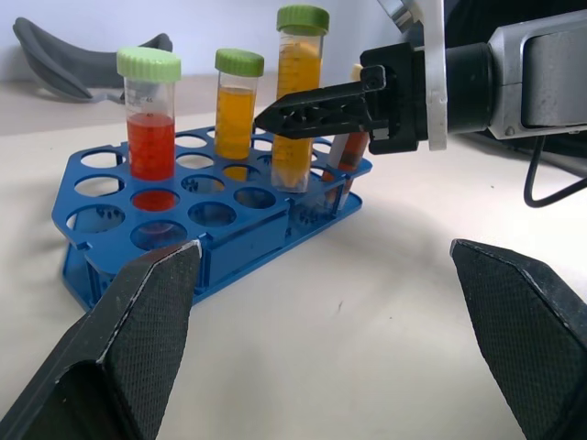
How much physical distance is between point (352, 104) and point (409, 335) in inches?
5.38

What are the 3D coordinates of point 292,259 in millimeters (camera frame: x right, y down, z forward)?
(-1, 27, 261)

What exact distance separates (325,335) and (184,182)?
13.2cm

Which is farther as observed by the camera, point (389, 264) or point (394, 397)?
point (389, 264)

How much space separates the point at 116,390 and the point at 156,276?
0.073 feet

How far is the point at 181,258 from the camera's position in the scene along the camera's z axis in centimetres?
8.8

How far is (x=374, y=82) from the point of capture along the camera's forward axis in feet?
0.62

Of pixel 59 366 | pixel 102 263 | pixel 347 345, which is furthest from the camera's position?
pixel 347 345

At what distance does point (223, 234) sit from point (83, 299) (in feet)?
0.26

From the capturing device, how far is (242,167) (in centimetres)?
27.4

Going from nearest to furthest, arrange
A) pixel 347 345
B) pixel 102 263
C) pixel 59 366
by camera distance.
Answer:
pixel 59 366
pixel 102 263
pixel 347 345

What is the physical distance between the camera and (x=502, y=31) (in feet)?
0.59

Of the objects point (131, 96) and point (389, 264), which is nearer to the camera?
point (131, 96)

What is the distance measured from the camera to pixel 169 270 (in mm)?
80

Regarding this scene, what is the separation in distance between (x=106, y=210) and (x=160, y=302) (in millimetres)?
152

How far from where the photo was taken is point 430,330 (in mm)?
220

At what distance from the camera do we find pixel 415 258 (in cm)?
28.6

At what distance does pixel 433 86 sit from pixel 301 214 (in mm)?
125

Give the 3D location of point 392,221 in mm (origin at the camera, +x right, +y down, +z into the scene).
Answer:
(89, -1, 330)

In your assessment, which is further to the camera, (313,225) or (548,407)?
(313,225)

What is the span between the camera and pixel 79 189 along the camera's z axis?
23.6 centimetres

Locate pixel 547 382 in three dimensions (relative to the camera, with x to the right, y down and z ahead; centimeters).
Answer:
(4.5, 2.9, 6.5)

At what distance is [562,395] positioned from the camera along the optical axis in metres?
0.06
